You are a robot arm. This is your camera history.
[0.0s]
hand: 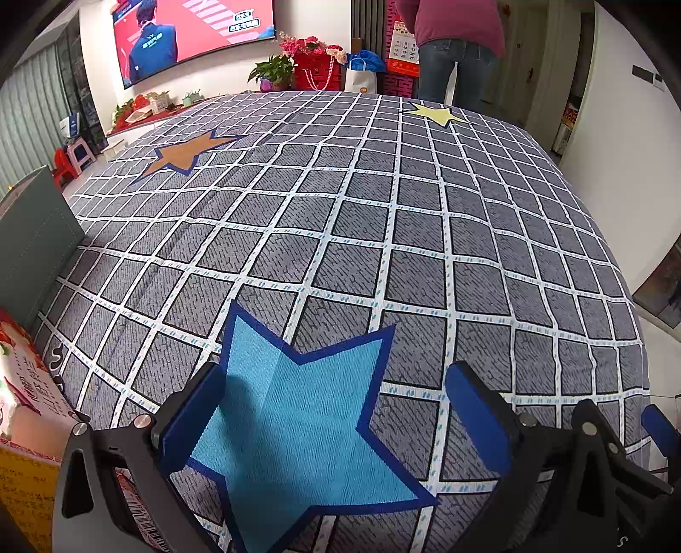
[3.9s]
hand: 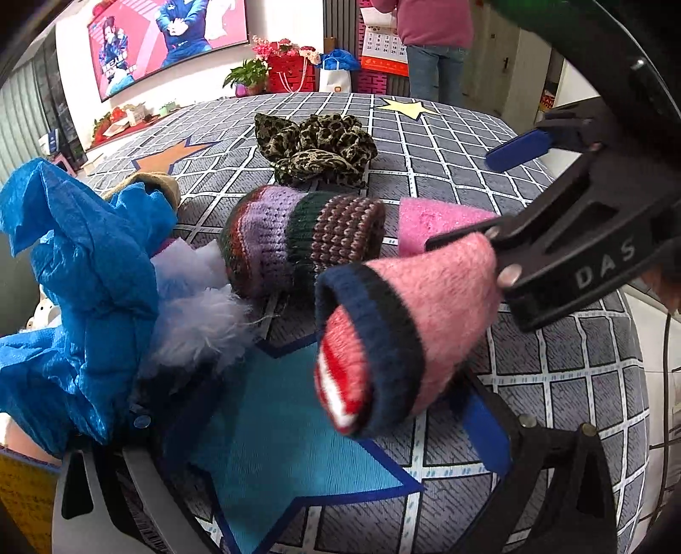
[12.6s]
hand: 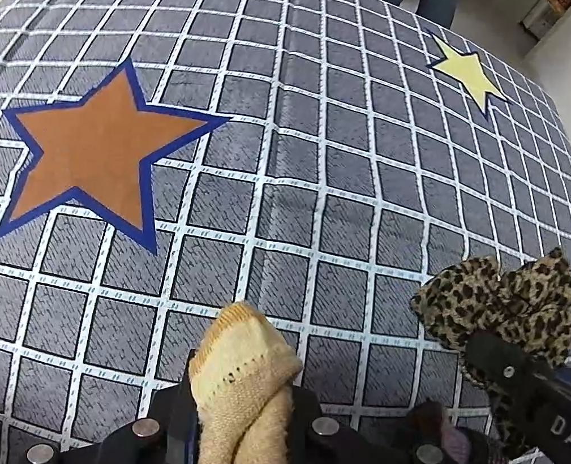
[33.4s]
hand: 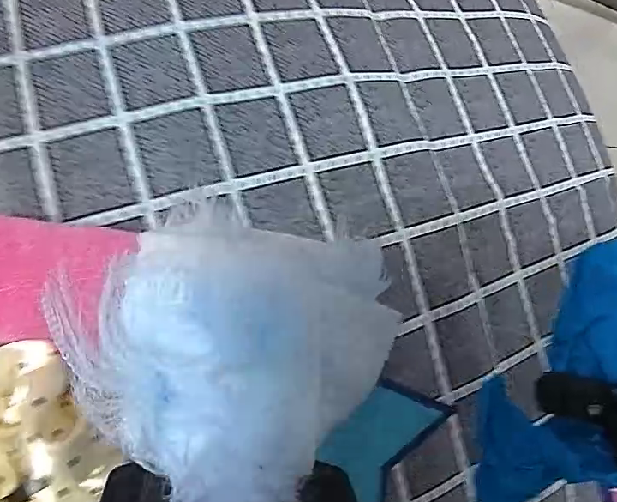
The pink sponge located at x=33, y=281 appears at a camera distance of nineteen centimetres.
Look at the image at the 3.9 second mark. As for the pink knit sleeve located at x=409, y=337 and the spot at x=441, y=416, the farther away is the spot at x=441, y=416.
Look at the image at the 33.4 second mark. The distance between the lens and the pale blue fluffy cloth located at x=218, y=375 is nine centimetres.
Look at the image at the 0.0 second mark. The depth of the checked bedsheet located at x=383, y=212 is eighteen centimetres.
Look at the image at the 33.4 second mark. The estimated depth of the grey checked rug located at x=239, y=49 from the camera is twenty-six centimetres.
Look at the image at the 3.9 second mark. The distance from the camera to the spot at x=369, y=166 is twenty-two centimetres.
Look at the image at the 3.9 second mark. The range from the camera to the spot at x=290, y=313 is thirteen centimetres.
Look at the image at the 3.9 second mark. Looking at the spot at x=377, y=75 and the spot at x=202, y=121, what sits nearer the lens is the spot at x=202, y=121.
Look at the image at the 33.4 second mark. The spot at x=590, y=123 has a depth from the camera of thirty-eight centimetres.
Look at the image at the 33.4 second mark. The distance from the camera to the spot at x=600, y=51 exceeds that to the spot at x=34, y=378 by one hundred thirty-three centimetres.
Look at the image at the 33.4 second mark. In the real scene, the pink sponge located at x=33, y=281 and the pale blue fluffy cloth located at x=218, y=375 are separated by fourteen centimetres, point to point.
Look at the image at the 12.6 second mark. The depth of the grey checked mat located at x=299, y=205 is twenty-one centimetres.
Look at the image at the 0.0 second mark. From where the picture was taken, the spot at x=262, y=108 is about thirty-six centimetres away.
